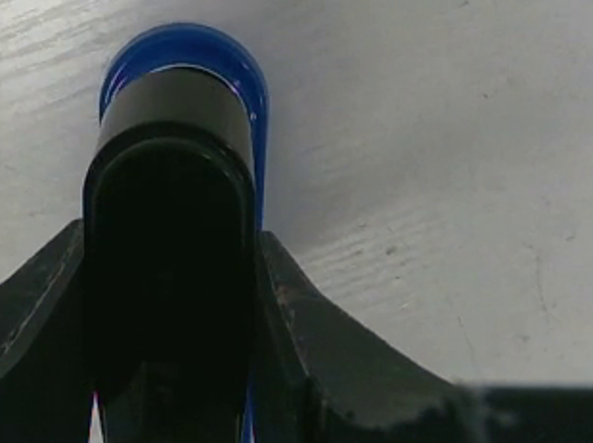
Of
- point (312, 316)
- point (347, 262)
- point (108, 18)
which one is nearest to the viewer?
point (312, 316)

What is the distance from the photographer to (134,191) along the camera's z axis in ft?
0.353

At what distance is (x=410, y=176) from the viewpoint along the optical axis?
0.570 ft

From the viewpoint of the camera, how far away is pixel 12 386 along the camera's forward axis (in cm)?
8.3

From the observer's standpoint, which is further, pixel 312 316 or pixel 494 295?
pixel 494 295

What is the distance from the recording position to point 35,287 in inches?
4.12

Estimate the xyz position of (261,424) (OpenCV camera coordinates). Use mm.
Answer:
(-6, 31, 119)

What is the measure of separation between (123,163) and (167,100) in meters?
0.013

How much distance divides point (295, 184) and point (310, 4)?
40 millimetres

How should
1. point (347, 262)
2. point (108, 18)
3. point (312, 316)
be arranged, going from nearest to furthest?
point (312, 316) < point (108, 18) < point (347, 262)

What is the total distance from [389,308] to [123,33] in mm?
90

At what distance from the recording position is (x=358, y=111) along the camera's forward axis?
0.550ft

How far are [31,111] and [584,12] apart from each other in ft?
0.398

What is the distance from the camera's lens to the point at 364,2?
0.521ft

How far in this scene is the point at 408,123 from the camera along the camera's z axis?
16.9 centimetres

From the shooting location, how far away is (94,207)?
109 millimetres

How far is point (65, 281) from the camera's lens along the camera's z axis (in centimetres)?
11.0

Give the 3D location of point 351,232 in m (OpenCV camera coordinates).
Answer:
(0.012, 0.002, 0.178)

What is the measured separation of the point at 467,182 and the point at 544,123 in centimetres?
2.1

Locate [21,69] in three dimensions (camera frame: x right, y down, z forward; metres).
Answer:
(-0.060, -0.033, 0.158)

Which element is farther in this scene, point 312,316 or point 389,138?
point 389,138

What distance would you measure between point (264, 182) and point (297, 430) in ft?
0.329
